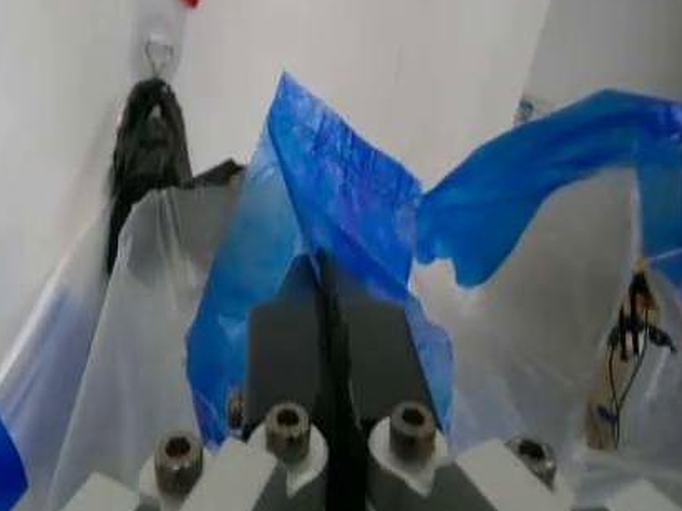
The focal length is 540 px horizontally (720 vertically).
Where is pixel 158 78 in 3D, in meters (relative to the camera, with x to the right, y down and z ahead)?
(-0.138, -0.100, 0.394)

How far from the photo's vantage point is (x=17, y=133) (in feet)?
1.118

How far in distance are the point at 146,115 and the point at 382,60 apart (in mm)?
269

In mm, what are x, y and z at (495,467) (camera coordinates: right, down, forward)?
(21, 22, 75)

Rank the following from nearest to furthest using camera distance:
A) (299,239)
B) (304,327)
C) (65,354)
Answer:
(304,327) → (299,239) → (65,354)

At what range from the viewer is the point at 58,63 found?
0.349m

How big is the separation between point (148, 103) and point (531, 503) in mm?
370

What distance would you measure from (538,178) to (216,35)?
282mm

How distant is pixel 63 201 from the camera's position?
37.3 cm

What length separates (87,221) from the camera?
1.270ft

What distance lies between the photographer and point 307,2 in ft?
1.582

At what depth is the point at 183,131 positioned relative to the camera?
0.396 m

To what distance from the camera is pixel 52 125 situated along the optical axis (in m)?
0.356

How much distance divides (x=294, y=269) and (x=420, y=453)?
6.4cm

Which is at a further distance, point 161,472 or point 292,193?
point 292,193

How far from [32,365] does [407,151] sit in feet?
1.444

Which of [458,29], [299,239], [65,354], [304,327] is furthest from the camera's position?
[458,29]

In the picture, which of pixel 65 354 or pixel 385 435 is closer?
pixel 385 435

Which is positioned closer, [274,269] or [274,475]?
[274,475]

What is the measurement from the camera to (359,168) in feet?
0.526

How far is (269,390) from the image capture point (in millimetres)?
96

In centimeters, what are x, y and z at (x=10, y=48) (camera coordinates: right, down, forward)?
(-21.4, -10.1, 32.6)

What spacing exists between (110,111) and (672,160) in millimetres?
339
